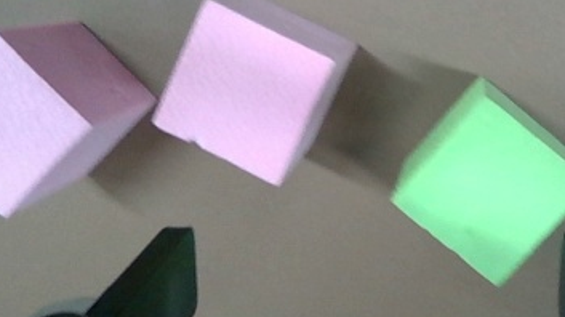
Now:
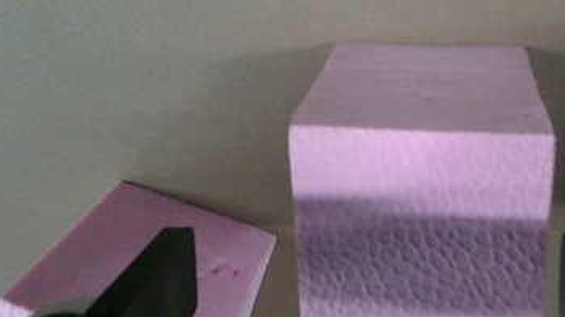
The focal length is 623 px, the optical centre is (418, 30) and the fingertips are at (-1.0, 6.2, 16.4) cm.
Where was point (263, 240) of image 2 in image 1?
[145, 94]
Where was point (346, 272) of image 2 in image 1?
[199, 84]
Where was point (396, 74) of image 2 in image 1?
[277, 14]
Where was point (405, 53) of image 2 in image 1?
[289, 13]
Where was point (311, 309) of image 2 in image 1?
[169, 101]
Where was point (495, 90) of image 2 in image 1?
[323, 42]
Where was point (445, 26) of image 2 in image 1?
[318, 13]
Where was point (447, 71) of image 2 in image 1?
[306, 27]
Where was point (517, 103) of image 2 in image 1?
[330, 49]
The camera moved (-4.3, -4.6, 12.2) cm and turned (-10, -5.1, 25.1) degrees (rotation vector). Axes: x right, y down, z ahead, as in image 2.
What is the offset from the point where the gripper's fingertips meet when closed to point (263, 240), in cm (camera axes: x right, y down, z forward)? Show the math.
In image 1: (145, 94)
Lens distortion: small
Without the rotation = (145, 94) rotated by (10, 5.1, -25.1) degrees = (238, 81)
Disparity in y = 81 - 240 = -159 px
Pixels from centre = 81 - 30 = 51 px
Depth = (focal length * move down - pixels from centre * move ahead) / disparity = (623 * (-4.6) - 51 * 12.2) / (-159) = (-2865.8 - 622.2) / (-159) = -3488 / (-159) = 21.9 cm
Right of the camera = (x - centre x) * depth / focal length = (263 - 418) * 21.9 / 623 = -5.4 cm
Down from the camera = (y - centre y) * depth / focal length = (240 - 30) * 21.9 / 623 = 7.4 cm
From the fingertips = (right, down, depth) - fingertips = (-5.4, 7.4, 21.9) - (-1.0, 6.2, 16.4) = (-4.4, 1.2, 5.5) cm
Between the fingers? no
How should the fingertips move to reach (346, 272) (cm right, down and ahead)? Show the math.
In image 1: (199, 84)
Lens distortion: small
Without the rotation = (199, 84) rotated by (10, 5.1, -25.1) degrees = (279, 51)
Disparity in y = 51 - 272 = -221 px
Pixels from centre = 51 - 30 = 21 px
Depth = (focal length * move down - pixels from centre * move ahead) / disparity = (623 * (-4.6) - 21 * 12.2) / (-221) = (-2865.8 - 256.2) / (-221) = -3122 / (-221) = 14.1 cm
Right of the camera = (x - centre x) * depth / focal length = (346 - 418) * 14.1 / 623 = -1.6 cm
Down from the camera = (y - centre y) * depth / focal length = (272 - 30) * 14.1 / 623 = 5.5 cm
From the fingertips = (right, down, depth) - fingertips = (-1.6, 5.5, 14.1) - (-1.0, 6.2, 16.4) = (-0.6, -0.7, -2.3) cm
Between the fingers? yes
